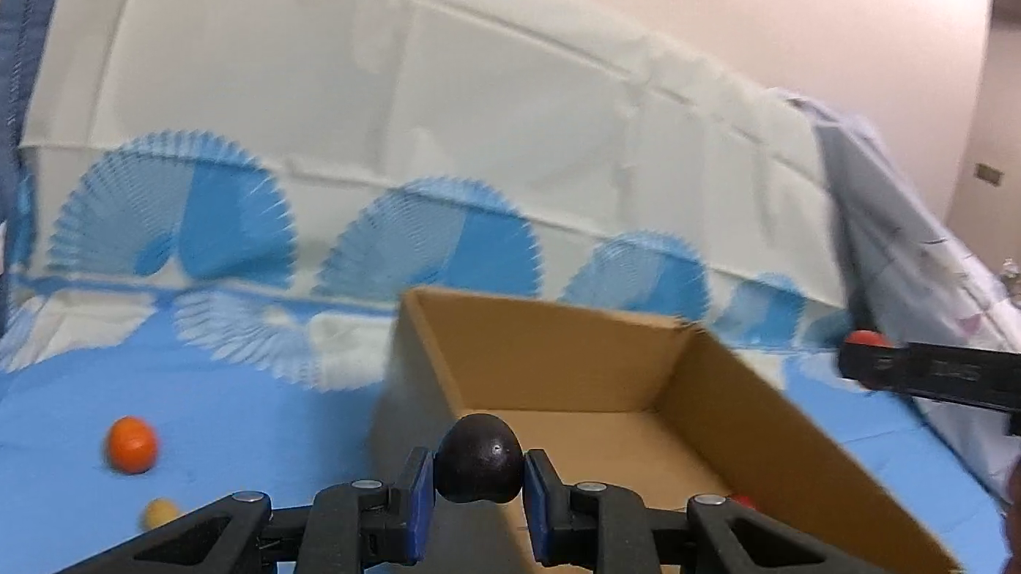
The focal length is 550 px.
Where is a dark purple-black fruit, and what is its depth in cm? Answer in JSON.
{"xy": [480, 457], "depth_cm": 13.9}
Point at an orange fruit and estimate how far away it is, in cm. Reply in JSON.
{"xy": [131, 443], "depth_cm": 30.4}
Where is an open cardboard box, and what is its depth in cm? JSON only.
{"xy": [812, 449], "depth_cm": 35.3}
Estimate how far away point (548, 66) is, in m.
0.599
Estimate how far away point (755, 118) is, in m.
0.754
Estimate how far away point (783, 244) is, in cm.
84.1
